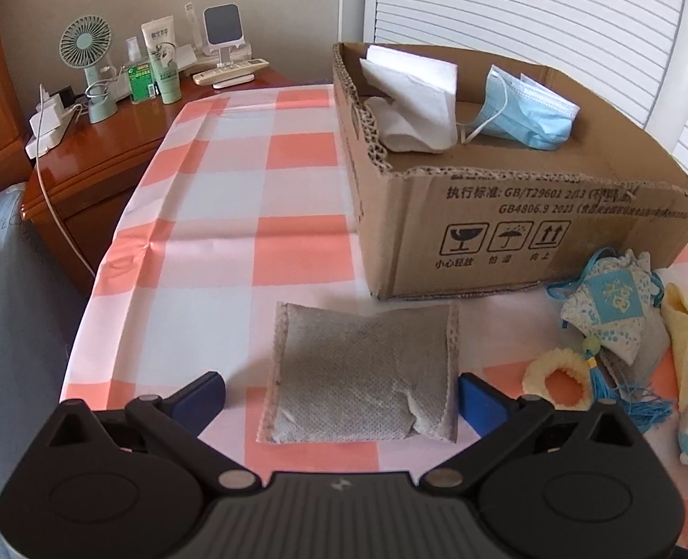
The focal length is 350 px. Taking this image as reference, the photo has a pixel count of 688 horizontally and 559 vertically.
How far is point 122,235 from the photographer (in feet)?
0.689

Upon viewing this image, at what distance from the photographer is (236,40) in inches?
19.92

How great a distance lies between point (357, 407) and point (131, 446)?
3.30 inches

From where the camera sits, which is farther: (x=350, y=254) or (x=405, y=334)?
(x=350, y=254)

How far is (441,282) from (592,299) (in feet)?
0.268

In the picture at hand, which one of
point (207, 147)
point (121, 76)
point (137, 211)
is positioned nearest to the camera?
point (137, 211)

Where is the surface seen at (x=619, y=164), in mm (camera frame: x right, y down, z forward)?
(255, -109, 239)

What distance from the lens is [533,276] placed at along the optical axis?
178mm

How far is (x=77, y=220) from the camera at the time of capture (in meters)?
0.413

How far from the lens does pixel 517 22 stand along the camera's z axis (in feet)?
1.440

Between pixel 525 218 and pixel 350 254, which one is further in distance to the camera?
pixel 350 254

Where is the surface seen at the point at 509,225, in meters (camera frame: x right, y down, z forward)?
(0.074, -0.024, 0.144)

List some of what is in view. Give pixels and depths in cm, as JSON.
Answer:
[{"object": "grey fabric pouch", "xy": [361, 374], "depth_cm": 13.5}, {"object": "wooden nightstand", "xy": [94, 164], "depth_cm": 38.7}, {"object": "cardboard box", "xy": [524, 239], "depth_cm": 15.2}, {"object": "white tissue", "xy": [411, 102], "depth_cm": 23.2}, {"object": "small fan", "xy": [87, 45], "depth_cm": 38.8}, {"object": "blue face mask", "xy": [529, 109], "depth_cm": 25.1}]

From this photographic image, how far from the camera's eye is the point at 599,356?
0.148m

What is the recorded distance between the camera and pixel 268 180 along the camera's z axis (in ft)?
0.809

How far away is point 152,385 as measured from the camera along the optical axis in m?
0.146

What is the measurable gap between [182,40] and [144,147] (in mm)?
438

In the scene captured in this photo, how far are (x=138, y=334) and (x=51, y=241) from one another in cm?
41.6
